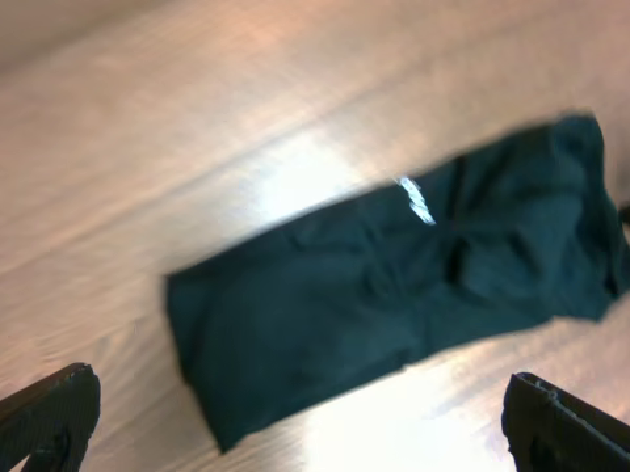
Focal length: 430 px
Q1. Left or right of the gripper: the black garment near (364, 287)?
A1. Right.

Q2. Give the along-axis distance from the fingertip plane to the black garment near (364, 287). Answer in mm.
A2. 245 mm.

